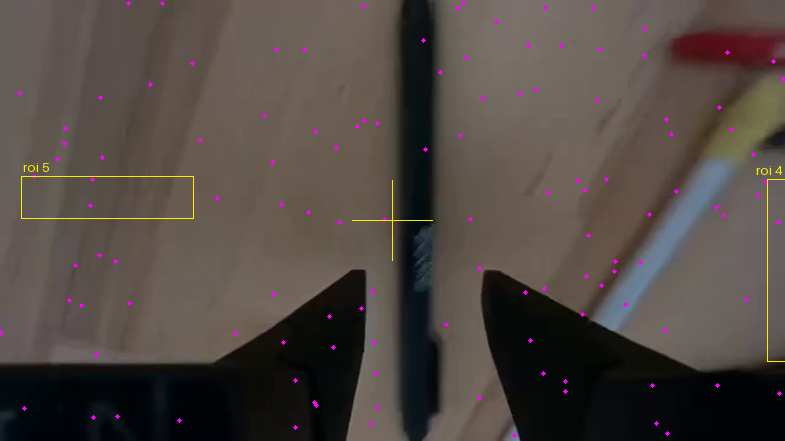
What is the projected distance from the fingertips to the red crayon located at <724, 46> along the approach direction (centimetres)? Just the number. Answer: 1.6
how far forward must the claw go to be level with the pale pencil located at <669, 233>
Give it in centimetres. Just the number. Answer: 1.7
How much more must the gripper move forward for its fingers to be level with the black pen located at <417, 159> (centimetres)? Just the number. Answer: 0.5
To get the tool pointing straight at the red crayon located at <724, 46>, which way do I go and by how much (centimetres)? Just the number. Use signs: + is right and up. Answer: 7.6, 6.4
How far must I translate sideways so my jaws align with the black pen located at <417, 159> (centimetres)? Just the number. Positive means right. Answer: -0.4
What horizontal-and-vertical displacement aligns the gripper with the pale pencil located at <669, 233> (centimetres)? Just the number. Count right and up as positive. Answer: 7.4, 1.1
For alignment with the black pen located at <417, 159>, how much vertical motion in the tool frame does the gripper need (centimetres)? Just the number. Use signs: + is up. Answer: 3.6
